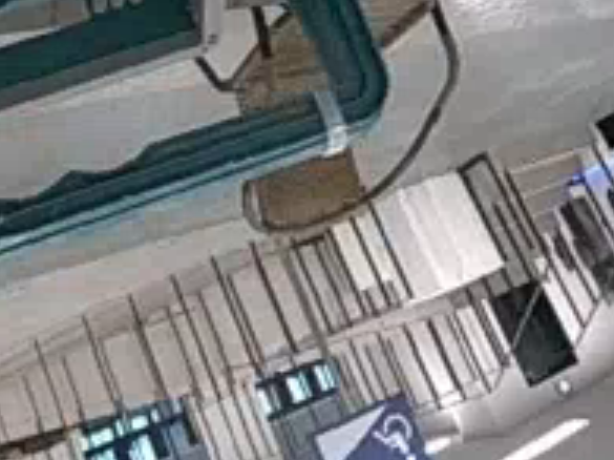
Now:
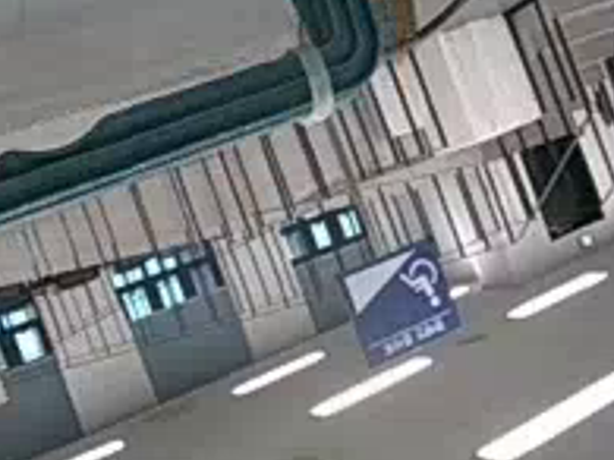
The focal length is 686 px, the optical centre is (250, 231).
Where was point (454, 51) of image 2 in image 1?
[414, 206]
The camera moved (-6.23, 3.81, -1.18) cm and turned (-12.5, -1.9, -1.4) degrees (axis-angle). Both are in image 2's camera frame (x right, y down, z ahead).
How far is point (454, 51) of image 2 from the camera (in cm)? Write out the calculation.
Match in image 1: (414, 206)
Lens distortion: small
Without the rotation = (414, 206) rotated by (12.5, 1.9, 1.4) degrees = (446, 56)
Shift in x = 446 − 454 = -8 px, too small to triangulate
Estimated depth ≈ 474.7 cm
